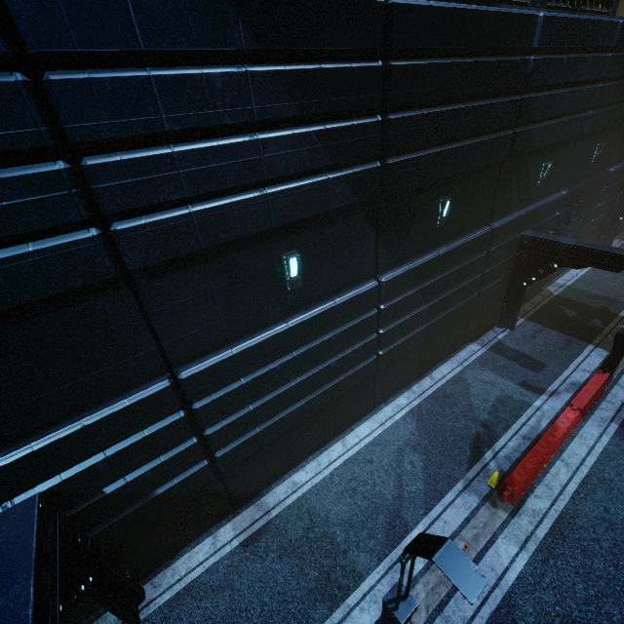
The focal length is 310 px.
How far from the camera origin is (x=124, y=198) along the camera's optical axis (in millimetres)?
4711

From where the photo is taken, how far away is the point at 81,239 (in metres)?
4.60

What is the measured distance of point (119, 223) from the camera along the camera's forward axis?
4.85m

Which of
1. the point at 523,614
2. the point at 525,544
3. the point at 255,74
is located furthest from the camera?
the point at 525,544

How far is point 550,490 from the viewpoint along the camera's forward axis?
9398 millimetres

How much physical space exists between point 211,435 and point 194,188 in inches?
222

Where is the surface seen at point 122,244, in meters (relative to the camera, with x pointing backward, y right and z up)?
(-4.95, -3.01, 1.07)

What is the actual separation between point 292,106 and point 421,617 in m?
11.4

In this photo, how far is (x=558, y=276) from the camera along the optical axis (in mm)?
19656

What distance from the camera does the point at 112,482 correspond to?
668 centimetres

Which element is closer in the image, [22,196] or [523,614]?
[22,196]

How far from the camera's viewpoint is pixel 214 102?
491cm

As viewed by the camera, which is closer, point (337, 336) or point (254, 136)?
point (254, 136)

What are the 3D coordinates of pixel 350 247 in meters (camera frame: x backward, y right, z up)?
(-8.15, 1.01, 1.69)

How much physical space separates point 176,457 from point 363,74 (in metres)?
9.18

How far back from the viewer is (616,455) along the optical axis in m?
10.1

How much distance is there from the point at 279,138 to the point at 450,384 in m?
11.7

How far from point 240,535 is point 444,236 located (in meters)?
11.3

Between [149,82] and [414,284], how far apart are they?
8.44m

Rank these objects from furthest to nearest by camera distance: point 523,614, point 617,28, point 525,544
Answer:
1. point 617,28
2. point 525,544
3. point 523,614

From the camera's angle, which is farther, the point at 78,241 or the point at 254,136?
the point at 254,136

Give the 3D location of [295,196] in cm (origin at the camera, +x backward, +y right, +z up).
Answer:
(-639, -33, 237)

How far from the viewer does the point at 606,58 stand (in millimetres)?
11734
